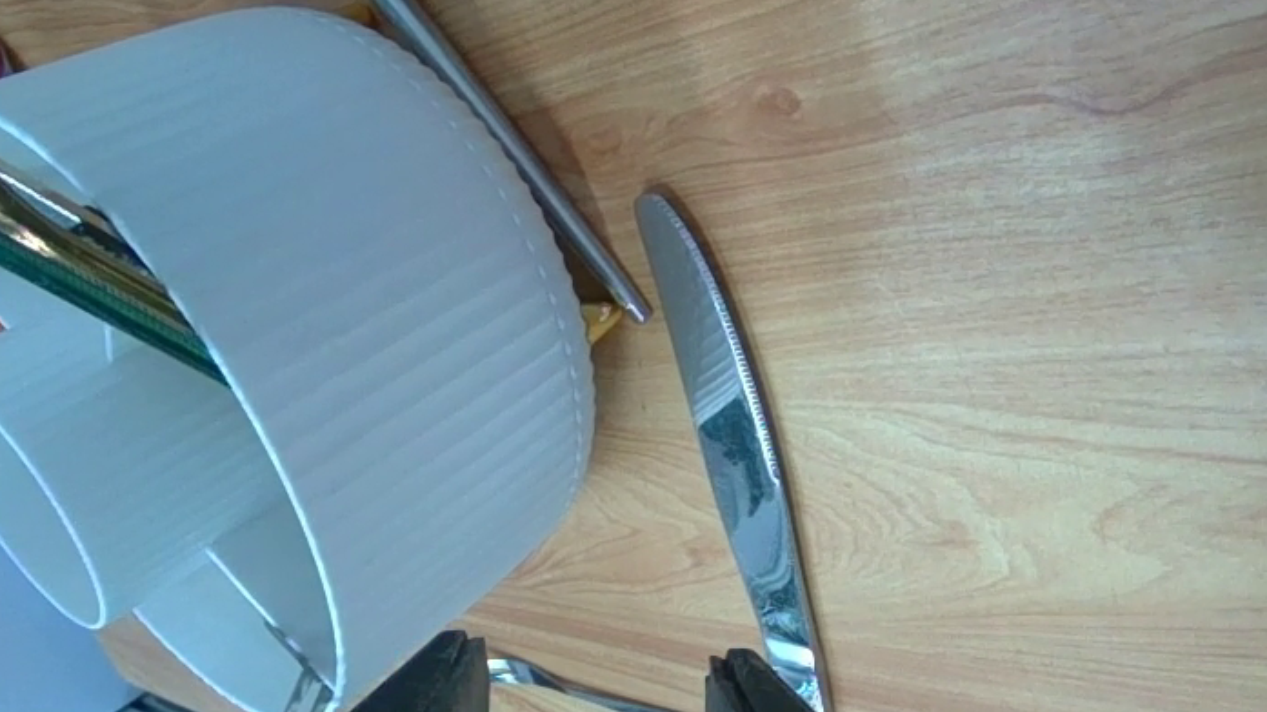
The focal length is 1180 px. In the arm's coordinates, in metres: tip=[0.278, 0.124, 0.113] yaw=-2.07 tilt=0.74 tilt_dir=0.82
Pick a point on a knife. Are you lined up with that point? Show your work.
Knife: at (706, 335)
Going straight down, the gripper lands at: (977, 329)
Gap right in the picture ~ -0.056 m
Gap up in the picture ~ -0.023 m
Picture right, in the arm's axes = (cos(yaw), sin(yaw)) = (cos(-2.07), sin(-2.07)) = (-0.479, -0.878)
Picture up, in the arm's axes = (-sin(yaw), cos(yaw)) = (0.878, -0.479)
Move = gap right * picture right + gap up * picture up = -0.056 * (-0.479, -0.878) + (-0.023) * (0.878, -0.479) = (0.007, 0.060) m
Target = tip + move = (0.278, 0.124) + (0.007, 0.060) = (0.285, 0.184) m
Distance to move = sqrt(0.007**2 + 0.060**2) = 0.060 m
Lined up (within 0.02 m)? 0.060 >= 0.02, so no
